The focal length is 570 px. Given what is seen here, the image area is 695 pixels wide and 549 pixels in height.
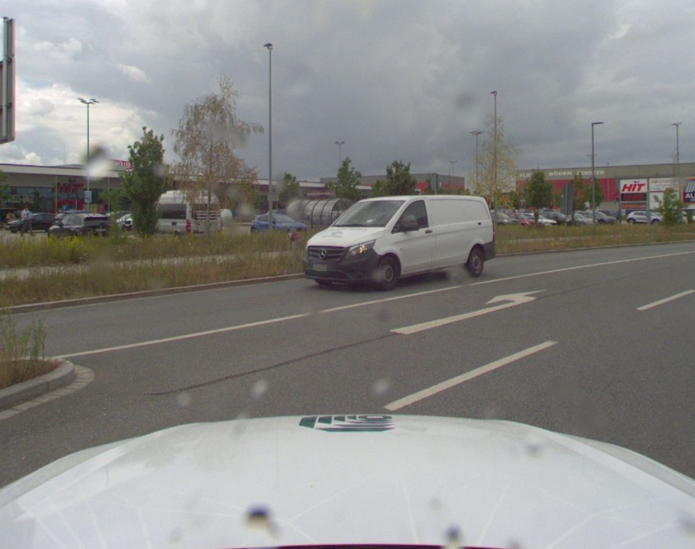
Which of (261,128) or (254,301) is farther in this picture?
(261,128)

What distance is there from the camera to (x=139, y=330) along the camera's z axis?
725 cm

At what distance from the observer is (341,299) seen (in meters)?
9.70

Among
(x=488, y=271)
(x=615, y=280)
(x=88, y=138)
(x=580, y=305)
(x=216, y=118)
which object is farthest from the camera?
(x=88, y=138)

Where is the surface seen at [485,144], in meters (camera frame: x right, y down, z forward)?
(8.08, -7.59, 32.91)

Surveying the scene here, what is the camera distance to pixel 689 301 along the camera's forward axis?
931cm

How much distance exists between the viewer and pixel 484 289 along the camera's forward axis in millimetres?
10709

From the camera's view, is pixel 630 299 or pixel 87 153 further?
pixel 87 153

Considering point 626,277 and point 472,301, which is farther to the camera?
point 626,277

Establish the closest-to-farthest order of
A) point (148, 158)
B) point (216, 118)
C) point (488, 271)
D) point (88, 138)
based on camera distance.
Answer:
1. point (488, 271)
2. point (216, 118)
3. point (148, 158)
4. point (88, 138)

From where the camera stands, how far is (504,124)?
32.9m

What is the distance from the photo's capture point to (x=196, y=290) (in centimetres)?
1121

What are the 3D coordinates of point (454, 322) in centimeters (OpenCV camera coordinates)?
(142, 61, 773)

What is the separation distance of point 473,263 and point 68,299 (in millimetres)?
8622

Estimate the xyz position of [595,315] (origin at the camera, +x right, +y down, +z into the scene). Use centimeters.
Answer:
(343, 54, 810)

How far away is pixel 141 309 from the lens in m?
8.89

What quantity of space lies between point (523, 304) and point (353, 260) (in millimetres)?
3425

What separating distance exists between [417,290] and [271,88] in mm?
21879

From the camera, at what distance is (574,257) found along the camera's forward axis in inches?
740

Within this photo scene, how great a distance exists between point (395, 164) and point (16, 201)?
152ft

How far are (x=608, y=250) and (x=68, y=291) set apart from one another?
19812mm

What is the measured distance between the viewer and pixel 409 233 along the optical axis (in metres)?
11.5

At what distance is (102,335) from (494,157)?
28.7 meters
